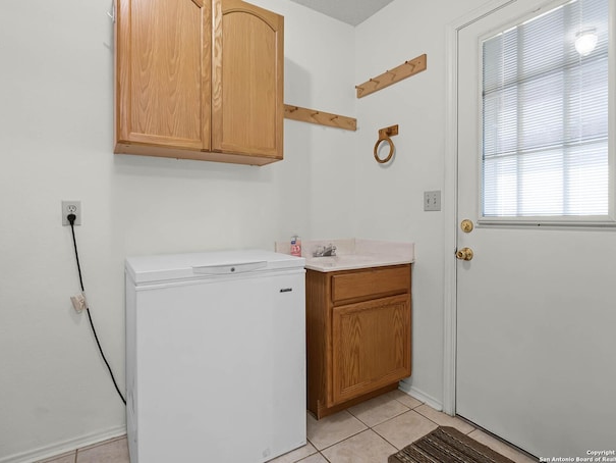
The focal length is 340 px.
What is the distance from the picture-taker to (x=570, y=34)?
1.51m

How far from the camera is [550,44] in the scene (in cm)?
157

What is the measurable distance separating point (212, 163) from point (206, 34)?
676 mm

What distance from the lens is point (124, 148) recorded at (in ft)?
5.48

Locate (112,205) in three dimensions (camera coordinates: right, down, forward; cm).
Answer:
(-101, -13, 177)

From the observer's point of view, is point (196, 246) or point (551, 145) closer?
point (551, 145)

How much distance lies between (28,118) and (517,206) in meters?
2.36

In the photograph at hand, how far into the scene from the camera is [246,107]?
1.80m

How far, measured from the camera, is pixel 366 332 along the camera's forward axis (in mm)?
1992

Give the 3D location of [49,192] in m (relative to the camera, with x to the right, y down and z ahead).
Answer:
(-1.23, -0.19, 1.63)

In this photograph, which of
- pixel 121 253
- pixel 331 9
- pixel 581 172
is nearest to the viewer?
pixel 581 172

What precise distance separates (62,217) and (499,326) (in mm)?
2239

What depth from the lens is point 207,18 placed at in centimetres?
167

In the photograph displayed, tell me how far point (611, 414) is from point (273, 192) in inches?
77.7

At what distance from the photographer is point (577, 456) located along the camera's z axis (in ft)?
4.86

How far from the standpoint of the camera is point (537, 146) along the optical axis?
1.62 m

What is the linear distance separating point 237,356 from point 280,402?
1.12 feet

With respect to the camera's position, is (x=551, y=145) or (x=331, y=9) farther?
(x=331, y=9)

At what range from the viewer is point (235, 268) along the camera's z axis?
4.87 ft

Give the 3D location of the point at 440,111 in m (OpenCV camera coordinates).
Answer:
(0.78, -0.70, 2.02)

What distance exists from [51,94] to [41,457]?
172 cm

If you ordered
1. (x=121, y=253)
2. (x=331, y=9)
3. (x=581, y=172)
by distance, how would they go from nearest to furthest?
(x=581, y=172), (x=121, y=253), (x=331, y=9)

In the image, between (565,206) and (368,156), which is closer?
(565,206)
